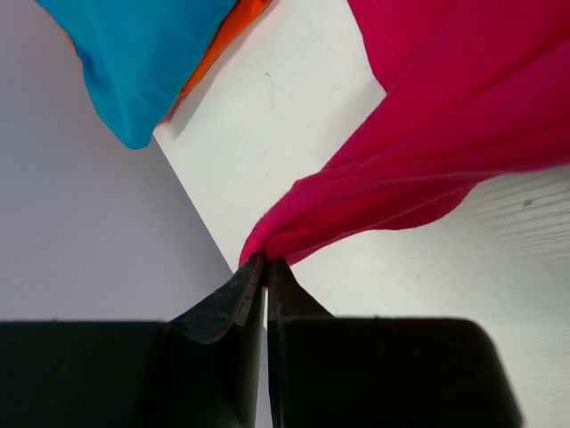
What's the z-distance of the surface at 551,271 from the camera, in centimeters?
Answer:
The camera is 15.0cm from the surface at 551,271.
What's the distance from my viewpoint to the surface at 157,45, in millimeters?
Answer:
Close to 198mm.
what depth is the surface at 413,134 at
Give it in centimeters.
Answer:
Looks like 13.3cm.
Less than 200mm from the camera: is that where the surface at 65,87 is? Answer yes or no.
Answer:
No
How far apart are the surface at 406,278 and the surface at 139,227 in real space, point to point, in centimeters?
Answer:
It's about 30.6cm.
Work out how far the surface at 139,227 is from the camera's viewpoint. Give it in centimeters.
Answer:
I'd estimate 39.9cm.
